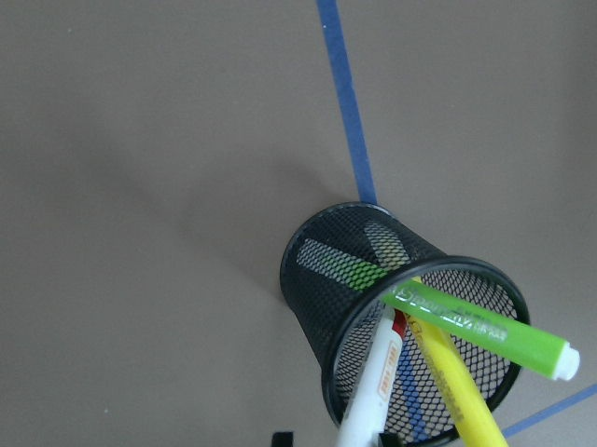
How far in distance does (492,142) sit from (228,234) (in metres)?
0.166

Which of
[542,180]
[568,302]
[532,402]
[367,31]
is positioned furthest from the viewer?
[532,402]

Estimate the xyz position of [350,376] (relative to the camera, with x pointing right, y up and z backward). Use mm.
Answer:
(25, -75, -208)

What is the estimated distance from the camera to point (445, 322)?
0.173 metres

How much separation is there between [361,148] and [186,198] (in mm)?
99

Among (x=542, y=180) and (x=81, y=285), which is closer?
(x=81, y=285)

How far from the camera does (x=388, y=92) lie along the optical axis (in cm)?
23.3

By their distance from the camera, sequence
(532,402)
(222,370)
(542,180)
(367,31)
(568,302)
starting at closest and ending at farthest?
(367,31) → (222,370) → (542,180) → (568,302) → (532,402)

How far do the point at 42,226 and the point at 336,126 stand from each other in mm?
156

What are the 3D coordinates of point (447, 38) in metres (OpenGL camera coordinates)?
(0.080, 0.100, -0.233)

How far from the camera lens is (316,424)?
0.289 meters

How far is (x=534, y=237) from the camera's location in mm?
290

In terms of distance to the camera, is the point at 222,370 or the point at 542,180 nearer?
the point at 222,370

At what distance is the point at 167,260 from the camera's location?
0.751 feet

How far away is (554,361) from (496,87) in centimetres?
16.2

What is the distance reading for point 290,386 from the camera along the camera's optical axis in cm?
27.4

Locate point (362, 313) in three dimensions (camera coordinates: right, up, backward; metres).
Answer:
(0.023, -0.034, -0.159)

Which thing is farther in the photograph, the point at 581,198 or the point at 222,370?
the point at 581,198

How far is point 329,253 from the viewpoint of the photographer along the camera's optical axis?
212mm

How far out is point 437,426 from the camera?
19.5 centimetres

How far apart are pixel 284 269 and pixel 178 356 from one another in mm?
79

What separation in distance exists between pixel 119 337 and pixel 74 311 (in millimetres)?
28

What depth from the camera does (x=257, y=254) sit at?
0.241 metres
